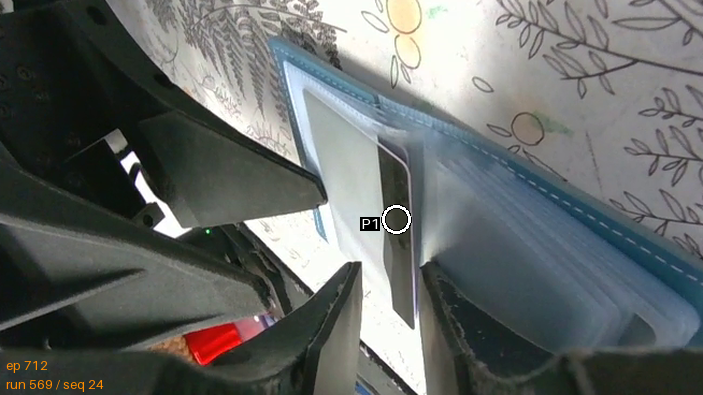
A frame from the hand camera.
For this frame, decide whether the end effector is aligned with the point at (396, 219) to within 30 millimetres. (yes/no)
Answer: Yes
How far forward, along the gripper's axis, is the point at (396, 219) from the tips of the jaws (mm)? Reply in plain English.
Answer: About 9 millimetres.
